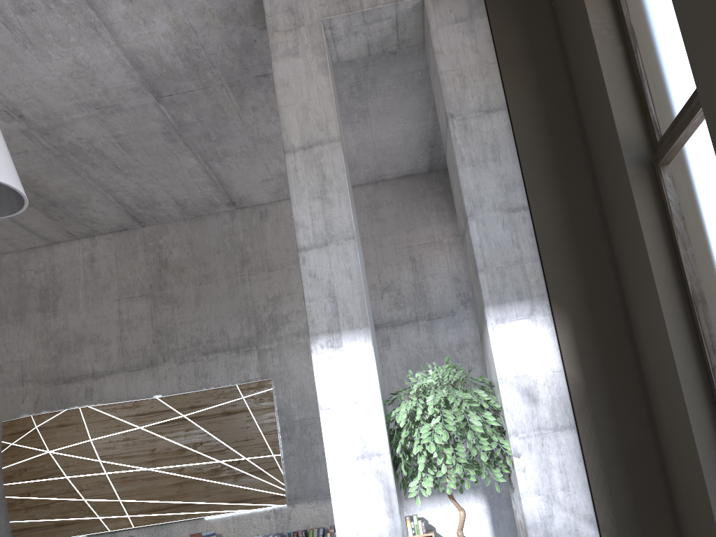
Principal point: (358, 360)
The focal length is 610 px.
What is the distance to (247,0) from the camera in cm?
463

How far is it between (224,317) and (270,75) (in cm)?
313

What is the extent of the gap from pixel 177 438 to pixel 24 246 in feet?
11.1

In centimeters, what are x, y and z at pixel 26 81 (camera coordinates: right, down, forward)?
(-276, -233, 512)

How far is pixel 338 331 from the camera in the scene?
4.00 meters

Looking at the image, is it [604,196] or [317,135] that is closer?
[604,196]

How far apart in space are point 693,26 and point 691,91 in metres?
0.55

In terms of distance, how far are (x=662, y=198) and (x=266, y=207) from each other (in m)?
5.46

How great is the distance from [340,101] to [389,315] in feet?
8.33

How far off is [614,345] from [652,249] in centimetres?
67

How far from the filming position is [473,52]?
4229 mm

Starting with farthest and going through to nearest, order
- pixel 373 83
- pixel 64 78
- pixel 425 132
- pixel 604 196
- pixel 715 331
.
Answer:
pixel 425 132 → pixel 373 83 → pixel 64 78 → pixel 604 196 → pixel 715 331

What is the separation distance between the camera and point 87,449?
732cm

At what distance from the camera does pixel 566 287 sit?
153 inches

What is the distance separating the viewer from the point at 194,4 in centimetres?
459

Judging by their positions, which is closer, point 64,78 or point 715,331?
point 715,331

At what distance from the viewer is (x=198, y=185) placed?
722 cm

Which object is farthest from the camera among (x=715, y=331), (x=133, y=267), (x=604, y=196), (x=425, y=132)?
(x=133, y=267)

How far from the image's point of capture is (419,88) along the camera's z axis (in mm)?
6010

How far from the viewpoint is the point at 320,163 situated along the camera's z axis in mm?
4220

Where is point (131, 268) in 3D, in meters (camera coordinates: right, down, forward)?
(-2.95, -1.20, 7.97)

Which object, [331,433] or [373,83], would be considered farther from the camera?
[373,83]

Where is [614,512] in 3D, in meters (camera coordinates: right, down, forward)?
(1.51, 0.89, 3.62)
